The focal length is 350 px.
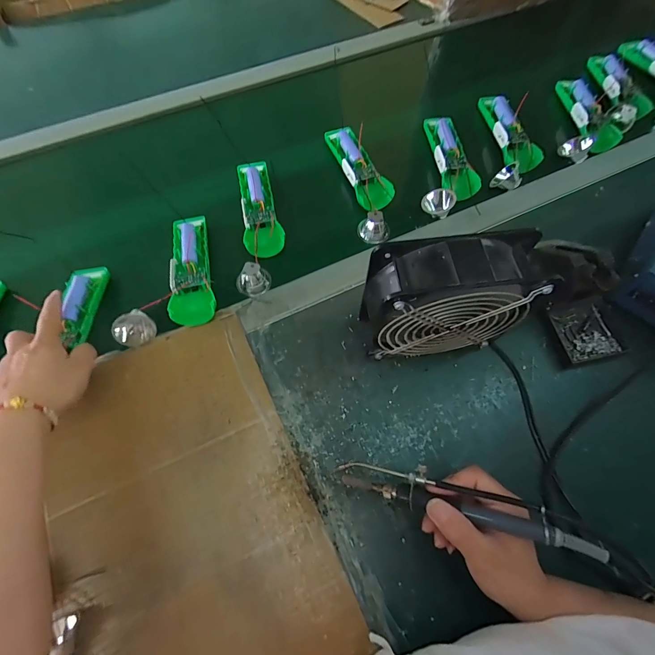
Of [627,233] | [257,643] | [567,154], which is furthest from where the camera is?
[567,154]

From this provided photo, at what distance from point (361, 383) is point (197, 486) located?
0.193 m

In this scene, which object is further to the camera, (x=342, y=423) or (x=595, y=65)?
(x=595, y=65)

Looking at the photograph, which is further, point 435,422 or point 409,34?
point 409,34

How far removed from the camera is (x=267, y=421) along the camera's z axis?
36.3 cm

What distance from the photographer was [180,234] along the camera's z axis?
439mm

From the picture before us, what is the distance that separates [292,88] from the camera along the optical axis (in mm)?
501

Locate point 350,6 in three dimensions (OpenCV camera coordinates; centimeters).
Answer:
(4.0, -56.2, 61.3)

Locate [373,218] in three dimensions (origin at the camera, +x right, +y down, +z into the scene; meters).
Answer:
(0.060, -0.140, 0.450)

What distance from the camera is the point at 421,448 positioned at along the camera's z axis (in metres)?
0.357

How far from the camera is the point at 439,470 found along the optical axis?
0.346m

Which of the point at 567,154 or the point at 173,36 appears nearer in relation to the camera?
the point at 567,154

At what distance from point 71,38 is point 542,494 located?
0.999 m

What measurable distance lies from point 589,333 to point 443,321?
203mm

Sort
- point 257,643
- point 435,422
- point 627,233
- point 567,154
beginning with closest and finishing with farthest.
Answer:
point 257,643, point 435,422, point 627,233, point 567,154

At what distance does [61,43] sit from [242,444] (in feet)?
2.581

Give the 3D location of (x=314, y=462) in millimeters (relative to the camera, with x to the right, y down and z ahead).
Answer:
(-13, 136, 352)

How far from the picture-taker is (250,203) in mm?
462

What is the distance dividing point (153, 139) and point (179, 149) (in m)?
0.044

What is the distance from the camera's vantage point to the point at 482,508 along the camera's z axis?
0.901 ft

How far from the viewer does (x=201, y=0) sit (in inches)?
25.89

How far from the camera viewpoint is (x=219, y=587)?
11.78 inches

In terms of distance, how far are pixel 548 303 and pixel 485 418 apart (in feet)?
0.488
